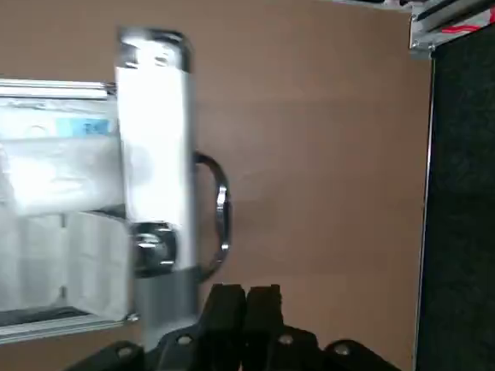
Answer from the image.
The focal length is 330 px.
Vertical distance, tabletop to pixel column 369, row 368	16 inches.
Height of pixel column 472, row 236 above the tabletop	2 inches.
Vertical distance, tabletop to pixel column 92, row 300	4 inches.
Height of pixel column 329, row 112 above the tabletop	0 inches.
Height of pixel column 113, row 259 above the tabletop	5 inches.
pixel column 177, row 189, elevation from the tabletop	11 inches.
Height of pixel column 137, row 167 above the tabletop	11 inches.
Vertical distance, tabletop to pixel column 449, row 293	1 inch.
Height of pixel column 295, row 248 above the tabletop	0 inches.
